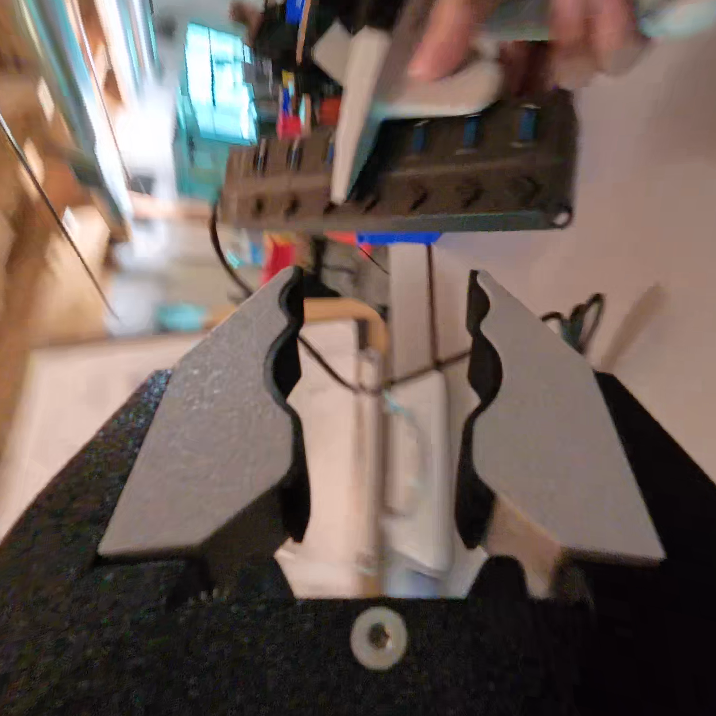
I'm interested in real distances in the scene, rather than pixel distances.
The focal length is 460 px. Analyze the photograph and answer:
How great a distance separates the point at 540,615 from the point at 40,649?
0.186 feet

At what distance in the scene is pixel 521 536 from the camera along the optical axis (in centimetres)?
6.7

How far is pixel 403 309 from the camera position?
27.67 inches

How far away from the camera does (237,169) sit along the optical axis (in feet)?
0.798

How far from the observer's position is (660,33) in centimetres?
15.9

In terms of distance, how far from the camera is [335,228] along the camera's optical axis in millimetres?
212

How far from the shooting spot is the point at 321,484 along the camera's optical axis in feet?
1.560

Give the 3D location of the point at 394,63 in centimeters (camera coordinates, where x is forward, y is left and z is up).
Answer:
(17.4, -1.6, 11.9)

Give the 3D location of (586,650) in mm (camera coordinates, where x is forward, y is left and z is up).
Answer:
(51, -25, -30)

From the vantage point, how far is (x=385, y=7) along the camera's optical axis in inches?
6.54

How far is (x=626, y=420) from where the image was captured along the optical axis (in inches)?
3.19

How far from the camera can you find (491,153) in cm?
17.0

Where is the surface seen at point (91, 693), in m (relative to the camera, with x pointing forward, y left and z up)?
(0.051, 0.026, -0.033)
